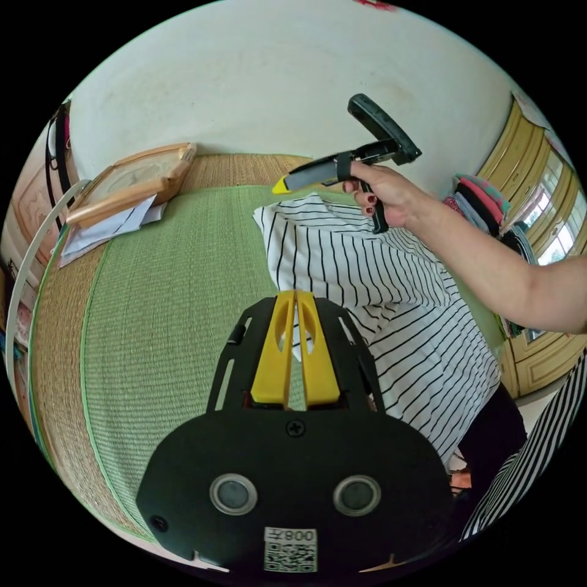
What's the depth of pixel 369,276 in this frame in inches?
14.3 inches
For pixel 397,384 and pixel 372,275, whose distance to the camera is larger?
Pixel 372,275
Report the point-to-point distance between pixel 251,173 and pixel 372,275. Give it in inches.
20.3 inches
